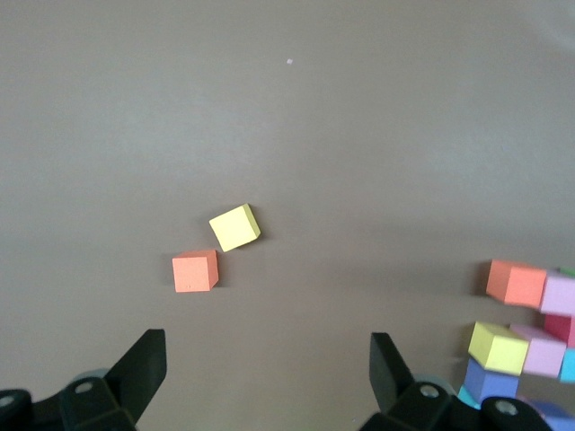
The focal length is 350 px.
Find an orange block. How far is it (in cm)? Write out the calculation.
Location: (194, 267)
Opposite edges: (173, 273), (217, 269)
Size in pixels = √((217 − 173)² + (273 − 269)²) = 44 px
Actual size ≈ 7.5 cm
Distance from the camera = focal length × actual size / size in pixels = 350 × 7.5 / 44 = 59.7 cm
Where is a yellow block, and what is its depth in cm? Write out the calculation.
Location: (236, 229)
Opposite edges: (217, 236), (254, 219)
Size in pixels = √((254 − 217)² + (236 − 219)²) = 41 px
Actual size ≈ 6.9 cm
Distance from the camera = focal length × actual size / size in pixels = 350 × 6.9 / 41 = 58.9 cm
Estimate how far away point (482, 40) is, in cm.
58.7
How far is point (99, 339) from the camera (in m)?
0.68
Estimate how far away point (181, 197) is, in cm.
63.6
